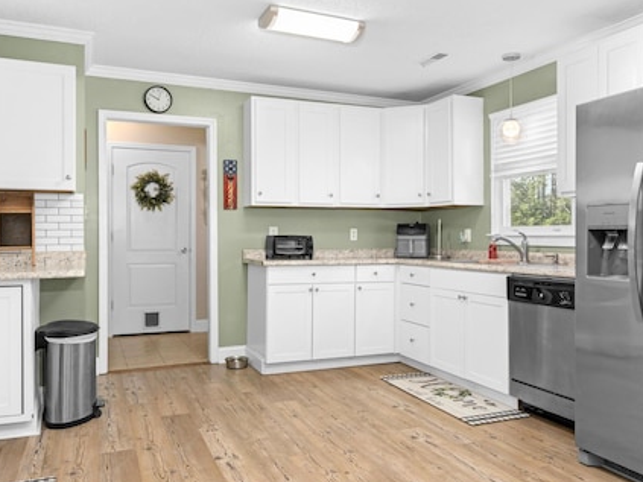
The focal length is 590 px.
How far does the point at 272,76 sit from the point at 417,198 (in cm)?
168

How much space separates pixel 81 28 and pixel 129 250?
3.16 m

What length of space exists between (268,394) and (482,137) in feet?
9.33

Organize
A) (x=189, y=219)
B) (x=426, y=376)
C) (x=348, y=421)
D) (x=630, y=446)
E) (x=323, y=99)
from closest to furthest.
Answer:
(x=630, y=446), (x=348, y=421), (x=426, y=376), (x=323, y=99), (x=189, y=219)

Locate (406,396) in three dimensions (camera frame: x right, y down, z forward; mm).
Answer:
(596, 1083, 4085)

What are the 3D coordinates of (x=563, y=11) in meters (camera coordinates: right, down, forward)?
(1.47, -1.40, 3.56)

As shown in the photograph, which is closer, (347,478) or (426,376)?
(347,478)

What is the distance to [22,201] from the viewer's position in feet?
12.9

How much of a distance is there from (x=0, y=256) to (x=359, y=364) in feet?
9.36

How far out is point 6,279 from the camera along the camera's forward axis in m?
3.16

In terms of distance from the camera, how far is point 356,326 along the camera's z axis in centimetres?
494

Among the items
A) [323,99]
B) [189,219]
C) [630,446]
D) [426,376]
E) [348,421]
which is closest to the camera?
[630,446]

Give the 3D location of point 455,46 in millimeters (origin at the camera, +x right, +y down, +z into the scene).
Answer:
(971, -1411, 4247)

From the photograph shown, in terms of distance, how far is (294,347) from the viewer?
4.75 m

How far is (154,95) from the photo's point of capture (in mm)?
4969

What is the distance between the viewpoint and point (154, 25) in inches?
151

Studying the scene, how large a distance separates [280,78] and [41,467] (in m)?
3.49

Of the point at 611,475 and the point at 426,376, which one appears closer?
the point at 611,475

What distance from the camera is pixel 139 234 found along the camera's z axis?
6652 millimetres

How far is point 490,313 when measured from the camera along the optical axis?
3.87 meters

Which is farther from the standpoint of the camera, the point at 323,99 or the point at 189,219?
the point at 189,219

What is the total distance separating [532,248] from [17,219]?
3716 millimetres

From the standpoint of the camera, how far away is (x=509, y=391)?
371 centimetres
